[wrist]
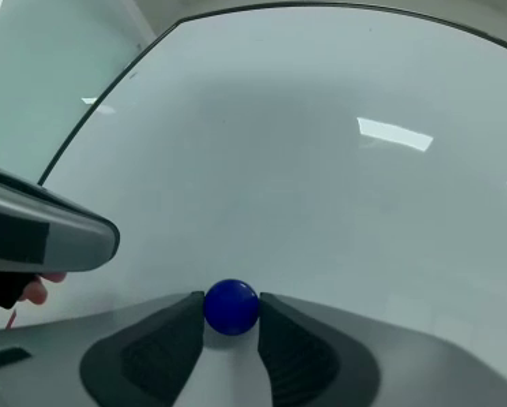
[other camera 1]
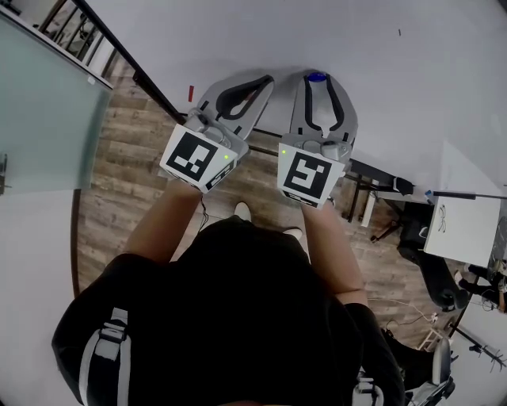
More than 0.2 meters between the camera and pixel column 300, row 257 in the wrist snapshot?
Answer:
Nope.
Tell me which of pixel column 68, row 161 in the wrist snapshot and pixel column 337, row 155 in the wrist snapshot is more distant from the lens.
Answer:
Pixel column 68, row 161 in the wrist snapshot.
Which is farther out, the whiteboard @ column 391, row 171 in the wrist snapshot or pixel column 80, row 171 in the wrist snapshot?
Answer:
Pixel column 80, row 171 in the wrist snapshot.
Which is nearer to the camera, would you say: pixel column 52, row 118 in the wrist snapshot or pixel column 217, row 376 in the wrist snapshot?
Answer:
Pixel column 217, row 376 in the wrist snapshot.
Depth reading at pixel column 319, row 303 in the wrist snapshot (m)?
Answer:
0.116 meters.
